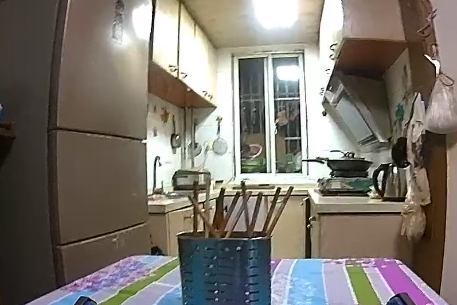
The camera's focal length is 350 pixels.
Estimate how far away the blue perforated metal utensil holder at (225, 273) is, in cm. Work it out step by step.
Real size ≈ 14.1 cm
Edge pixels: (180, 279), (270, 279)
Apparent size = 270 − 180 = 90 px
Distance = focal length × real size ÷ apparent size = 350 × 14.1 ÷ 90 = 54.8 cm
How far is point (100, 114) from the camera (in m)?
1.134
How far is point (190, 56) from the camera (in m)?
2.747
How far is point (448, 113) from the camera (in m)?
1.301
